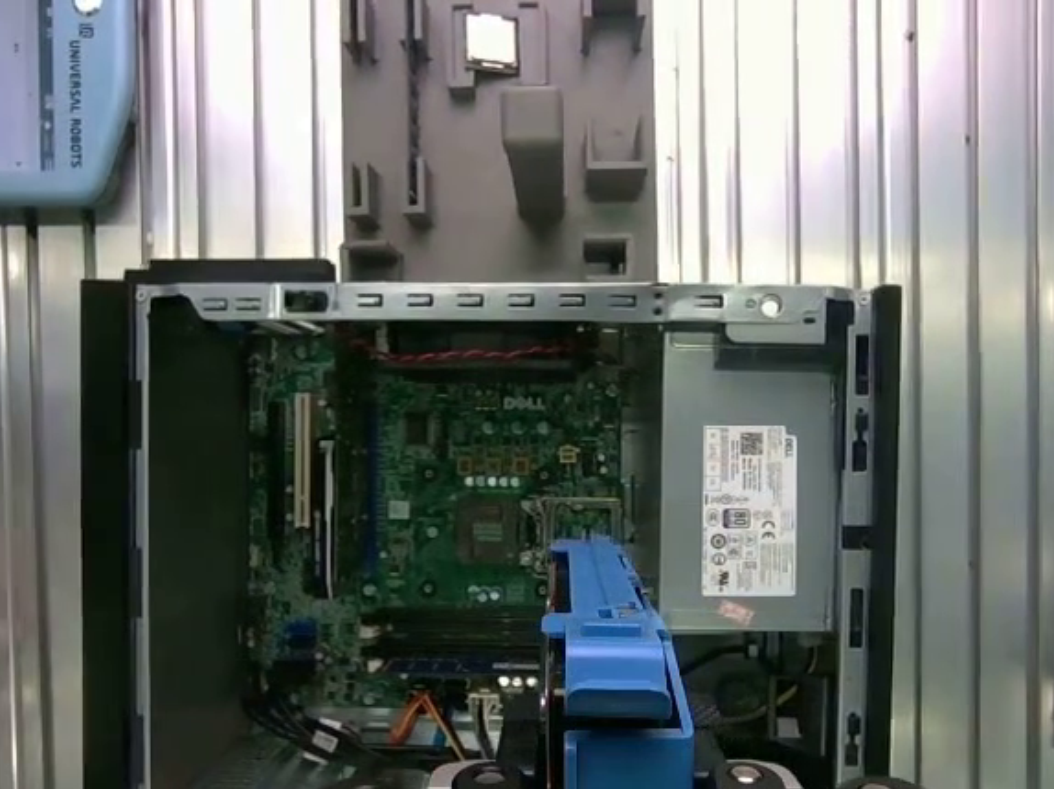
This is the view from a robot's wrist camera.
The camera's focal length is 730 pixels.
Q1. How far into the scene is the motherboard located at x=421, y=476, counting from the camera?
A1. Around 0.474 meters.

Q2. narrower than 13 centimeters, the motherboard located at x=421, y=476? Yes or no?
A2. No.

